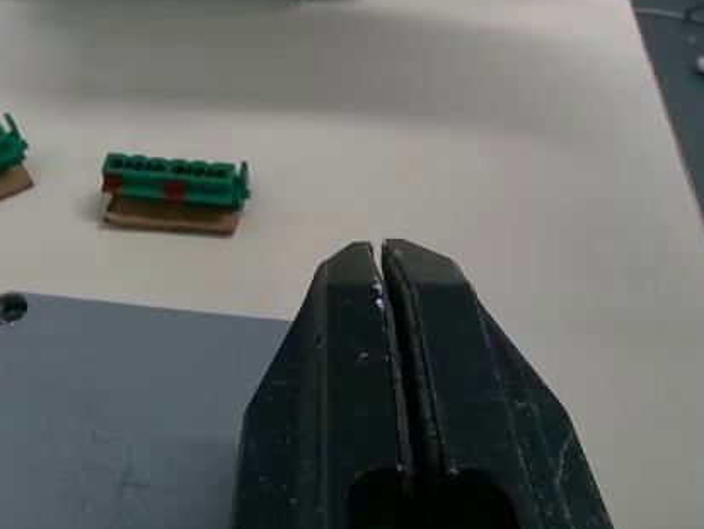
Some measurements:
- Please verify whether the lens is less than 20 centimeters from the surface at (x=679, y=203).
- no
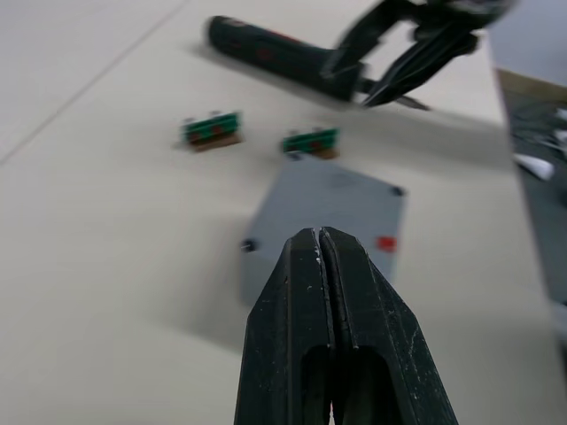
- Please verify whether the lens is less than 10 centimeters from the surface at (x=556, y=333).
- no
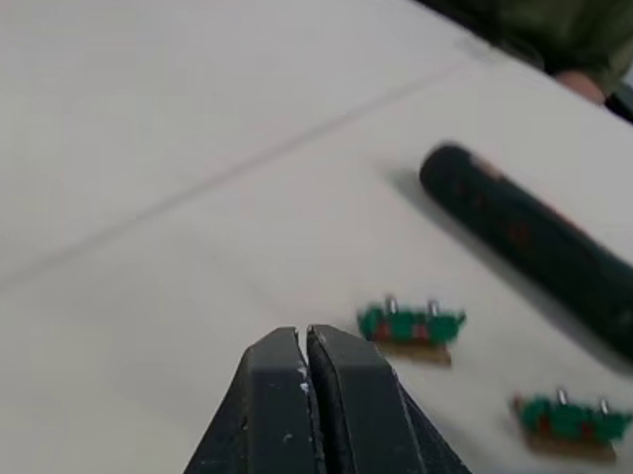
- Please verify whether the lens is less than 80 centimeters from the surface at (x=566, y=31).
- no
